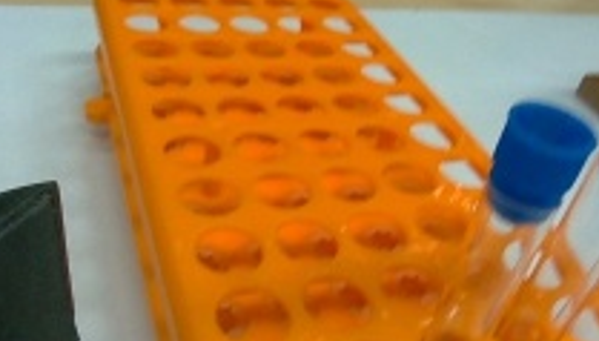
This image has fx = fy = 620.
please estimate depth for pixel [356, 47]
(a) 621 millimeters
(b) 141 millimeters
(c) 295 millimeters

(c) 295 millimeters

what depth is pixel [233, 293] at
(a) 571 millimeters
(b) 241 millimeters
(c) 370 millimeters
(d) 156 millimeters

(d) 156 millimeters

For my depth test, please say which of pixel [491, 290] and pixel [525, 38] is the farther object.
(a) pixel [525, 38]
(b) pixel [491, 290]

(a) pixel [525, 38]

